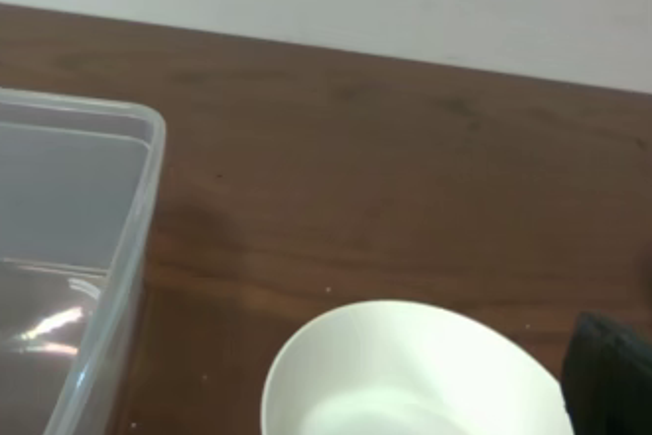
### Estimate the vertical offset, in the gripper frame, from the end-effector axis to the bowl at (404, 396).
It's 15.4 centimeters down.

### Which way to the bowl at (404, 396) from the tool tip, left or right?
Right.

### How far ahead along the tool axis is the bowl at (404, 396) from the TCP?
The bowl at (404, 396) is 13.4 centimeters ahead.

